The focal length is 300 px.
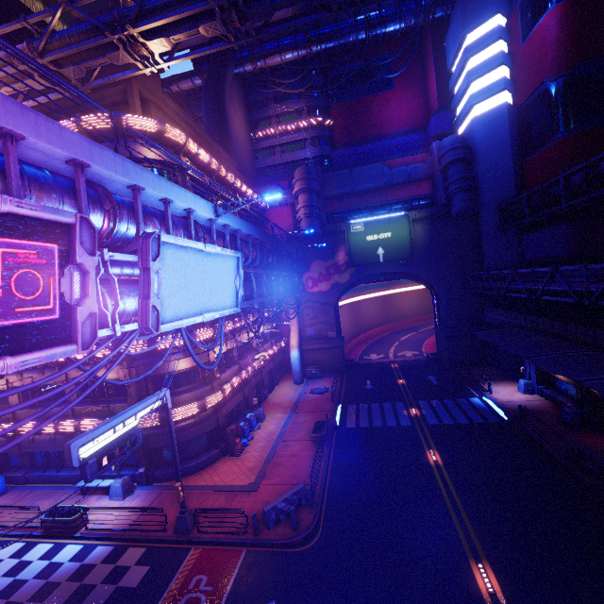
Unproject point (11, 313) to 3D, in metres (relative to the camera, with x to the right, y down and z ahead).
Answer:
(-5.27, 0.21, 5.48)

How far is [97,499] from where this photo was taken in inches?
734

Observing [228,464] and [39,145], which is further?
[228,464]

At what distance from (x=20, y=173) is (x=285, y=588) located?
1580 centimetres

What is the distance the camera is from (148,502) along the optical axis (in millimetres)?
17766

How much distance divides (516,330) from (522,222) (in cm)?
1233

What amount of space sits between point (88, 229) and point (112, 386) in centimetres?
1737

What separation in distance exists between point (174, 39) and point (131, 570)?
24570mm

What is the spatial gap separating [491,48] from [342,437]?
41.3 meters

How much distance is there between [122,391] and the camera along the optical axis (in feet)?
66.9

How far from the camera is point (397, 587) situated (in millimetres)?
11297

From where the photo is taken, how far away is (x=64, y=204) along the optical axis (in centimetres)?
709

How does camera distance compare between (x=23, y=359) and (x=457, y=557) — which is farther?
(x=457, y=557)

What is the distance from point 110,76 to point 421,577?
27.3 metres

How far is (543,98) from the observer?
2670cm

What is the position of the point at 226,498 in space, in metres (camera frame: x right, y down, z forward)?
(-4.33, 11.22, 17.22)

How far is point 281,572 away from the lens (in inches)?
492

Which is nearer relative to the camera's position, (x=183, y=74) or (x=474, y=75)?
(x=474, y=75)

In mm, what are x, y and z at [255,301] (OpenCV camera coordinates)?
(-3169, -32, 20484)

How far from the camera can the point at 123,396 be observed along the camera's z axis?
20.3 m

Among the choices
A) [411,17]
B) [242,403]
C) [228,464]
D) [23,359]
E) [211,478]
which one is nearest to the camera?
[23,359]

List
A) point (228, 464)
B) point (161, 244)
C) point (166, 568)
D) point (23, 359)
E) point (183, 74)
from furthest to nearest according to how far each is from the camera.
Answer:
point (183, 74)
point (228, 464)
point (166, 568)
point (161, 244)
point (23, 359)

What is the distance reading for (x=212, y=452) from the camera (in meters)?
21.2
